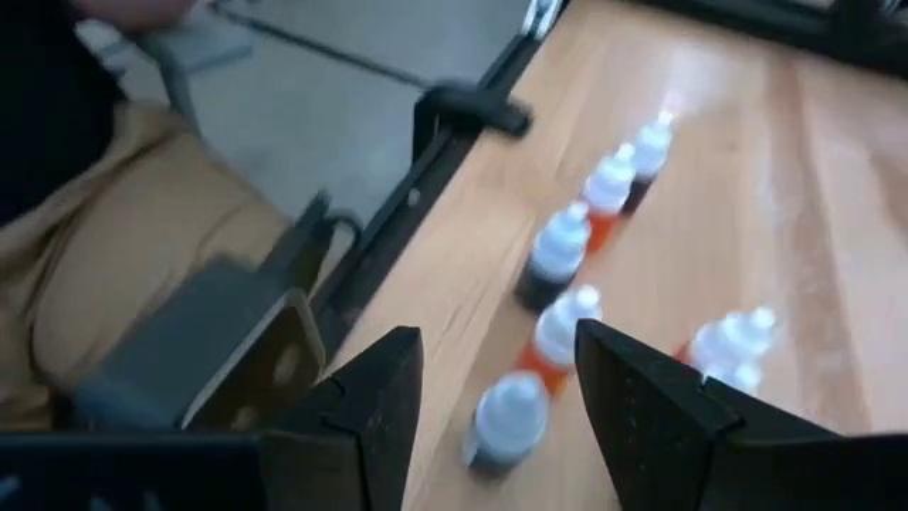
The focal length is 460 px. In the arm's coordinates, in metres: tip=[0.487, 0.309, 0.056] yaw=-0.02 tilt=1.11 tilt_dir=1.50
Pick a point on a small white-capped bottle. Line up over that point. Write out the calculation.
Small white-capped bottle: pixel (559, 242)
Where the gripper would land: (486, 384)
Offset right in the image ≈ 0.025 m
Offset up in the image ≈ 0.047 m
Image right, in the arm's axes = (cos(yaw), sin(yaw)) = (cos(-0.02), sin(-0.02)) = (1.000, -0.020)
Image up, in the arm's axes = (-sin(yaw), cos(yaw)) = (0.020, 1.000)
Move = offset right × image right + offset up × image up = 0.025 × (1.000, -0.020) + 0.047 × (0.020, 1.000) = (0.026, 0.046) m
New position = tip + move = (0.487, 0.309) + (0.026, 0.046) = (0.513, 0.355) m
Distance to move = √(0.026² + 0.046²) = 0.053 m
Lined up already (within 0.02 m)? 0.053 ≥ 0.02, so no
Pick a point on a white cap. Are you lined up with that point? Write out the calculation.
White cap: pixel (512, 410)
Where the gripper would land: (486, 384)
Offset right in the image ≈ 0.005 m
Offset up in the image ≈ -0.010 m
Image right, in the arm's axes = (cos(yaw), sin(yaw)) = (cos(-0.02), sin(-0.02)) = (1.000, -0.020)
Image up, in the arm's axes = (-sin(yaw), cos(yaw)) = (0.020, 1.000)
Move = offset right × image right + offset up × image up = 0.005 × (1.000, -0.020) + (-0.010) × (0.020, 1.000) = (0.005, -0.010) m
New position = tip + move = (0.487, 0.309) + (0.005, -0.010) = (0.492, 0.299) m
Distance to move = √(0.005² + (-0.010)²) = 0.011 m
Lined up (within 0.02 m)? 0.011 < 0.02, so yes
